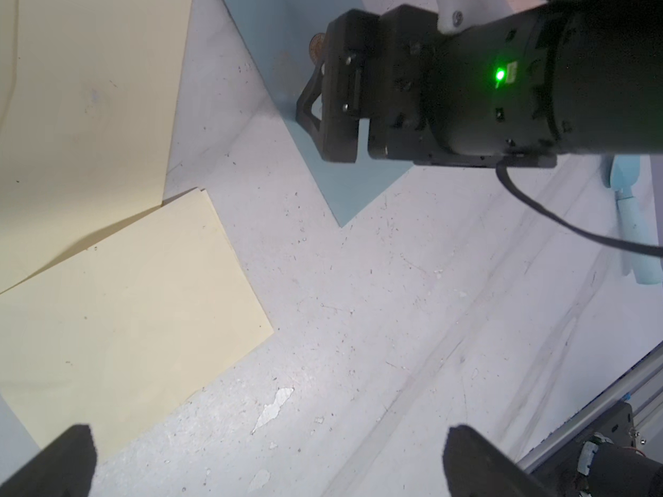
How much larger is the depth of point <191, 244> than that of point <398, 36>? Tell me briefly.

Around 1.7 inches, I think.

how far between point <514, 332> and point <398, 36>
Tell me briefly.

Looks like 12.9 inches.

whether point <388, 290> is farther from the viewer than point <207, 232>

Yes.

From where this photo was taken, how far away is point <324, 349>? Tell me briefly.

Roughly 10.8 inches.

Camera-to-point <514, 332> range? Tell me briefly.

Around 16.0 inches.

